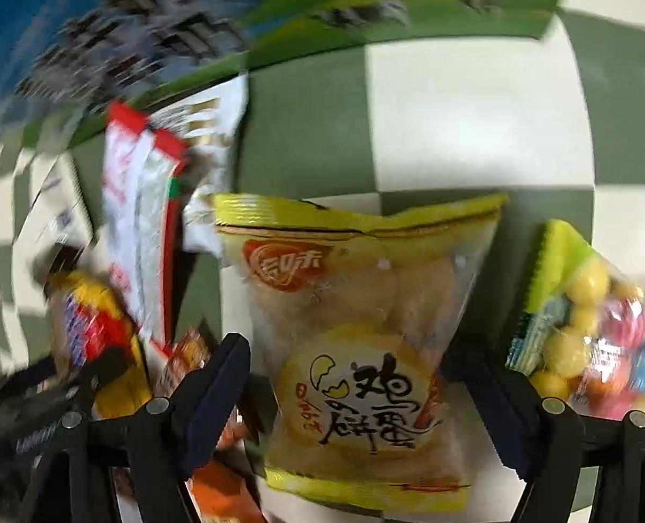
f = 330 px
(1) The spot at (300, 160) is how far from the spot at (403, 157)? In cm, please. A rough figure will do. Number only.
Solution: 4
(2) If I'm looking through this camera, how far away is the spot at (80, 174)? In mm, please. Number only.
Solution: 175
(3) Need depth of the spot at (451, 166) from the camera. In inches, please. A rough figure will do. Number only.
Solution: 4
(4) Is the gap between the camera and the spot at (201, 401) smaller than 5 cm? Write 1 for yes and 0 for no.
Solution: 0
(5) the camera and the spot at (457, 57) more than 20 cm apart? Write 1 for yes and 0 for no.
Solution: 0
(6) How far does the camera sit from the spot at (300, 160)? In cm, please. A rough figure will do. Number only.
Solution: 12
